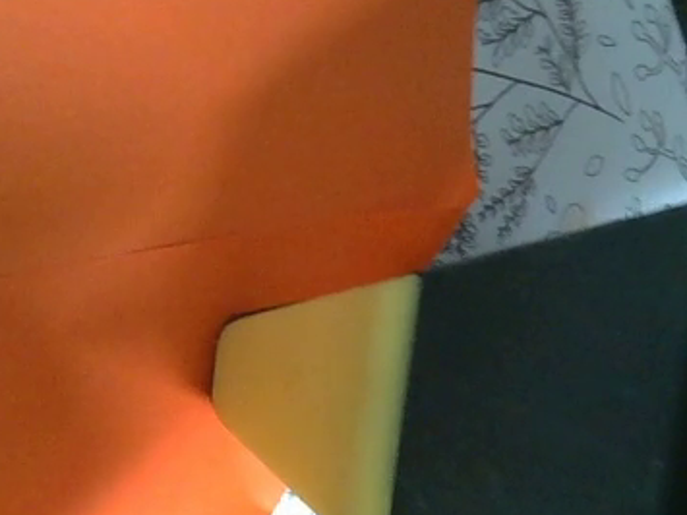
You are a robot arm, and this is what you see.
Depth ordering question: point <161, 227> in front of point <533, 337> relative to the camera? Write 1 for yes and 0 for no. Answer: 0
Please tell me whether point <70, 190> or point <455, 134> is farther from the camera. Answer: Point <455, 134> is deeper.
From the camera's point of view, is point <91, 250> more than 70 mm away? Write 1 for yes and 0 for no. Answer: 1
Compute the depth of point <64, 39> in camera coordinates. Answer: Estimated at 99 mm.
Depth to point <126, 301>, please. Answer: About 108 mm from the camera.
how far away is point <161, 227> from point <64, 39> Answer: Estimated: 28 mm.
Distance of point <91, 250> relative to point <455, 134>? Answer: About 73 mm.
